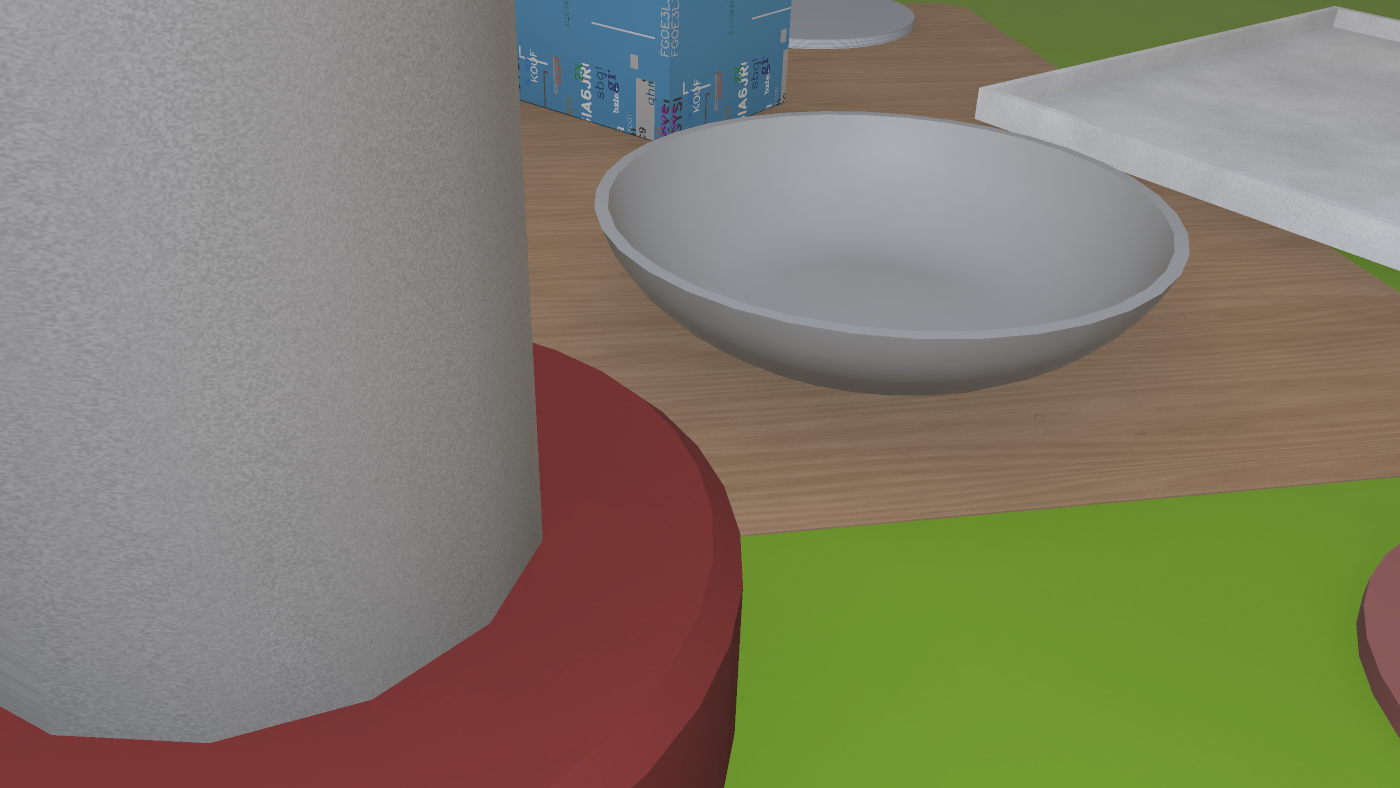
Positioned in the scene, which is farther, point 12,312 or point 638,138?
point 638,138

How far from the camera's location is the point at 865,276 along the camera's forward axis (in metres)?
0.301

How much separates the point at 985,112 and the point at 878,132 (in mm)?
112

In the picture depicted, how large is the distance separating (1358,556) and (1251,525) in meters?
0.018

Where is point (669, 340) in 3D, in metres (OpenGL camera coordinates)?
(-0.007, 0.012, -0.278)

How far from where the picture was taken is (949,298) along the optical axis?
0.956 ft

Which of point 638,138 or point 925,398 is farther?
point 638,138

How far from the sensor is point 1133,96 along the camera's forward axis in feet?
1.452

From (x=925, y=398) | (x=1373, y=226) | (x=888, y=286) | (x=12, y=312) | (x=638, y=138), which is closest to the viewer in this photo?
(x=12, y=312)

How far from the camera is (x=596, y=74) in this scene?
0.399m

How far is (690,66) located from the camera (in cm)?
38.5

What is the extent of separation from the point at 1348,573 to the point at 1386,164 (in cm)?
23.0

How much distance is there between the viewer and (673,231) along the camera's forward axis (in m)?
0.296

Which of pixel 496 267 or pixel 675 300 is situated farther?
pixel 675 300

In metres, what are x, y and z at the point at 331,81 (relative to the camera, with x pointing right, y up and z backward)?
(-0.031, 0.026, -0.100)

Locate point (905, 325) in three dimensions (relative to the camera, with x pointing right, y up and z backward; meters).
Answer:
(0.048, 0.016, -0.278)

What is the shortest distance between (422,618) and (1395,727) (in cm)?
14.5

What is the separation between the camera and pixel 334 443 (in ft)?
0.376

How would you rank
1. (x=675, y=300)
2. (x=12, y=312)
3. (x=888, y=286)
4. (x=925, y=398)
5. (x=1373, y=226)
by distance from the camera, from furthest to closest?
1. (x=1373, y=226)
2. (x=888, y=286)
3. (x=925, y=398)
4. (x=675, y=300)
5. (x=12, y=312)

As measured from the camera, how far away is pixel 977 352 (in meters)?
0.219

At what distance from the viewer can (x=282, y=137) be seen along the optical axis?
3.89 inches

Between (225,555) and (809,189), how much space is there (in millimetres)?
231

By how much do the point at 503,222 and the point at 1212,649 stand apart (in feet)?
0.448
